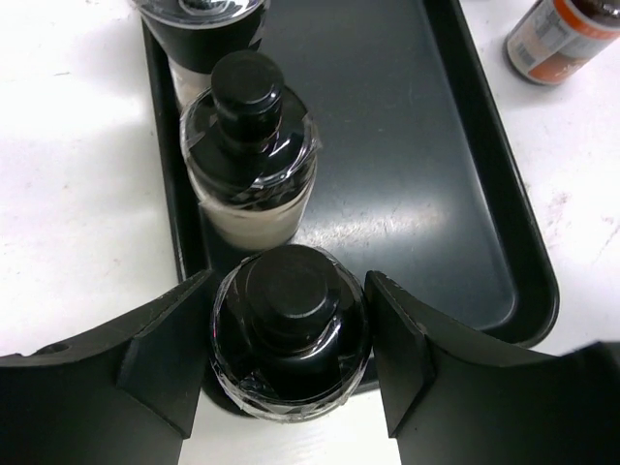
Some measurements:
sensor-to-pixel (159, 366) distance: 93 mm
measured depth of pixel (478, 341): 77 mm
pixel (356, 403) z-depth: 243 mm
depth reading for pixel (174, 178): 242 mm
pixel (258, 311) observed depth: 110 mm
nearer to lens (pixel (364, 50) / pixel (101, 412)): pixel (101, 412)
